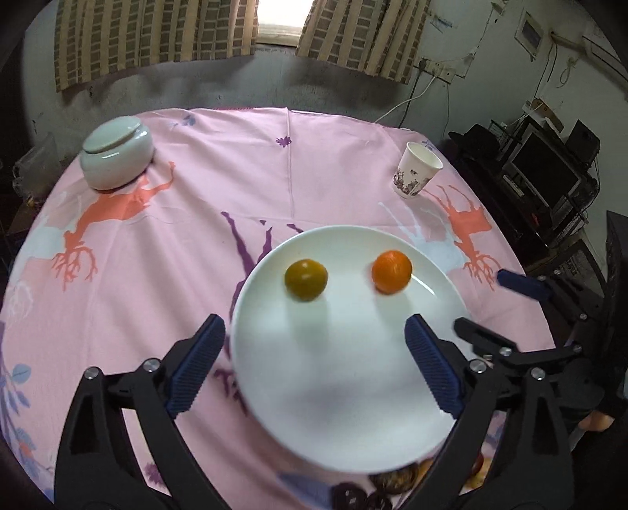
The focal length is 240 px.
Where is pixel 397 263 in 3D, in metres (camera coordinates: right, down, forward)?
(0.088, 0.015, 0.242)

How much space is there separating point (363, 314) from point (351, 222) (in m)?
0.14

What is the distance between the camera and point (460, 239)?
1.156ft

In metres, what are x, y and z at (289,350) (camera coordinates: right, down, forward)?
(-0.022, 0.092, 0.207)

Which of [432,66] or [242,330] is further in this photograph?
[432,66]

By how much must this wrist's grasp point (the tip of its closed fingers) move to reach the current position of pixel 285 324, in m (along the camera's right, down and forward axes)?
(-0.026, 0.037, 0.090)

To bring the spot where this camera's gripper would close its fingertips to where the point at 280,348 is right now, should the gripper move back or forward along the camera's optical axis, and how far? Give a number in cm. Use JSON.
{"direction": "forward", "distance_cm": 7.5}

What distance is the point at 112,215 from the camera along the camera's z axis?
25.0cm

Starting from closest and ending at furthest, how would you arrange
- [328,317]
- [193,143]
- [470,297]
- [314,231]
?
1. [328,317]
2. [314,231]
3. [470,297]
4. [193,143]

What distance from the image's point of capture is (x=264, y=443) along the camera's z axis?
0.15 m

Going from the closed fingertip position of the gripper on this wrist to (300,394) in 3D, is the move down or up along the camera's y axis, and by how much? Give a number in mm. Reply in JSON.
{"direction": "down", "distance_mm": 92}

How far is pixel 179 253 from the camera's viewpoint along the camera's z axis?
0.24m

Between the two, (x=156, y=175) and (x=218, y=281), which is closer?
(x=218, y=281)

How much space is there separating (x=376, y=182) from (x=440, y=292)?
0.23 m

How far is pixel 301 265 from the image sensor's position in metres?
0.22

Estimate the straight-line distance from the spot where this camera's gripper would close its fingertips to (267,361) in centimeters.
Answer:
9.7

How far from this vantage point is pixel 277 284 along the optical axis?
23.0cm

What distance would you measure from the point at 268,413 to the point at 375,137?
1.822 feet

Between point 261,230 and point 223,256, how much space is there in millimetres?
58

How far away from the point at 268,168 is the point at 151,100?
86.0 cm

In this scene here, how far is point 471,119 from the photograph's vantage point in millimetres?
1009

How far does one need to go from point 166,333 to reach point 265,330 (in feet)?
0.32

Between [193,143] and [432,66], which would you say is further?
[432,66]

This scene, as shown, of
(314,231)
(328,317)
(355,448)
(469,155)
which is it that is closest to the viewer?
(355,448)

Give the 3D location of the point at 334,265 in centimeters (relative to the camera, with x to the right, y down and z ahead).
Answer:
(2.3, 1.8, 26.8)

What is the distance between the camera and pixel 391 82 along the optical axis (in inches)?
33.67

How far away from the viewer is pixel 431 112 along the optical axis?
0.99 metres
